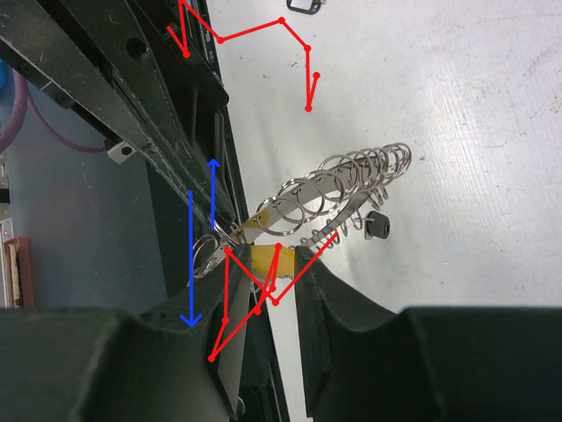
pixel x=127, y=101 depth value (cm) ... 14
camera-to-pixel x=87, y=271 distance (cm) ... 58
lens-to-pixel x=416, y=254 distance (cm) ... 37
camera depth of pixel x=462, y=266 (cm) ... 35
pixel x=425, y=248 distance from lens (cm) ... 36
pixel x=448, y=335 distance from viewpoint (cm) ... 3
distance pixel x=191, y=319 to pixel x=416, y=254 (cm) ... 34
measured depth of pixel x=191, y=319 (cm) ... 7
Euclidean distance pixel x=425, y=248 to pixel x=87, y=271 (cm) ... 53
